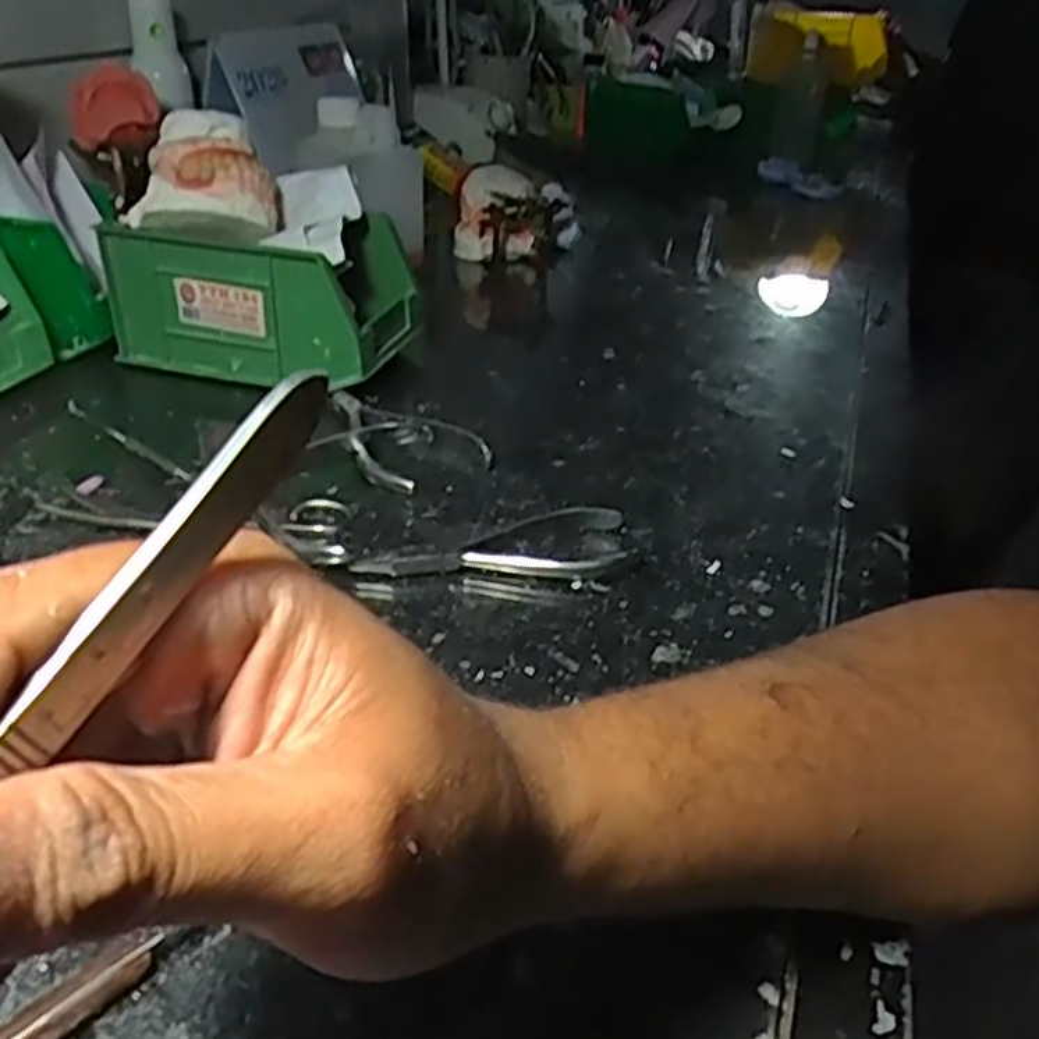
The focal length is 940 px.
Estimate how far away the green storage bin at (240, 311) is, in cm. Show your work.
Endpoints: (109, 310), (420, 299)
Physical span ~ 19.8 cm
Span in the image = sqrt((420 - 109)**2 + (310 - 299)**2) = 311 px
Depth = focal length * physical span / span in the image = 940 * 19.8 / 311 = 59.8 cm
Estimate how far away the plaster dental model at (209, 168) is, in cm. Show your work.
Endpoints: (120, 220), (280, 219)
Physical span ~ 9.4 cm
Span in the image = sqrt((280 - 120)**2 + (220 - 219)**2) = 160 px
Depth = focal length * physical span / span in the image = 940 * 9.4 / 160 = 55.2 cm
